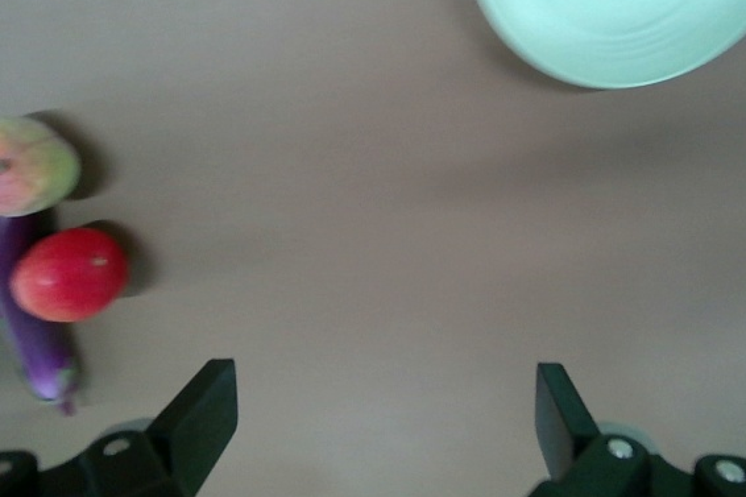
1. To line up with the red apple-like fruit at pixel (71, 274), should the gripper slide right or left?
left
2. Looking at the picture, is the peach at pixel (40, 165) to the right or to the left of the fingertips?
left
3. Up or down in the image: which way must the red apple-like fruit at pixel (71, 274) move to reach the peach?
up
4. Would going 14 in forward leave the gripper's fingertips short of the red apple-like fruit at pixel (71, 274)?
No
